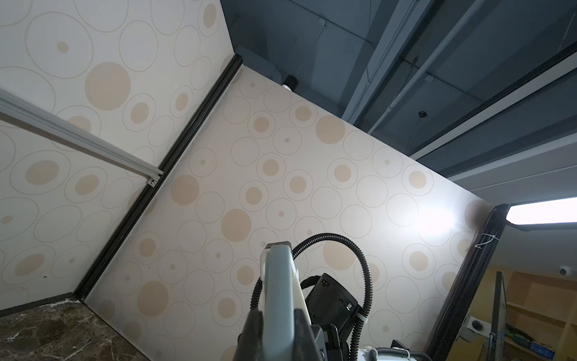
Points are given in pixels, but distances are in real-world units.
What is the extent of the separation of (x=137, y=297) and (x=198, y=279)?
0.21 meters

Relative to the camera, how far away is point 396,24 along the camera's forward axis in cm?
217.9

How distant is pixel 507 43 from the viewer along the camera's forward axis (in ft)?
7.36

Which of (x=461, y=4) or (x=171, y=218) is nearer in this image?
(x=171, y=218)

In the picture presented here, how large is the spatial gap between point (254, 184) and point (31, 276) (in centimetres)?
63.9

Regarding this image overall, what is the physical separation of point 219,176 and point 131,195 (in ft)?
0.97

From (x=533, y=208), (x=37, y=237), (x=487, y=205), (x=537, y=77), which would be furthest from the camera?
(x=537, y=77)

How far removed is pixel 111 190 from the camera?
65.6cm

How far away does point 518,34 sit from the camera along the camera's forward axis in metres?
2.16

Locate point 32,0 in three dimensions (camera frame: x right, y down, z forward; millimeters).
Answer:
(-396, -260, 340)

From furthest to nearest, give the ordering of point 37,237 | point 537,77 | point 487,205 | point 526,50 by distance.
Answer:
point 526,50 > point 537,77 > point 487,205 > point 37,237

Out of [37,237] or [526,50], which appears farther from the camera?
[526,50]

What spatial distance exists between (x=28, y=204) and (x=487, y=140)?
3.56 m

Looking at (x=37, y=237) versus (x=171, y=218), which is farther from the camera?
(x=171, y=218)

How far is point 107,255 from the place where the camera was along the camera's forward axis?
0.73 meters

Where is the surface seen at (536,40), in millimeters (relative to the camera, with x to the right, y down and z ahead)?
(2069, -1095, 2124)

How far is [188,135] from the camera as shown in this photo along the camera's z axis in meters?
0.82

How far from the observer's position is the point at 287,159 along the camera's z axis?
832 mm

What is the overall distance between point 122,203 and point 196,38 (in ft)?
1.76

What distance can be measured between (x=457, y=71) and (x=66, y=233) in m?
3.46

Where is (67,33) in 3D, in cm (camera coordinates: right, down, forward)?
(-39.8, -24.6, 39.7)

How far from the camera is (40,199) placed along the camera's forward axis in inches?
19.03

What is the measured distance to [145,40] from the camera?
1.777 feet
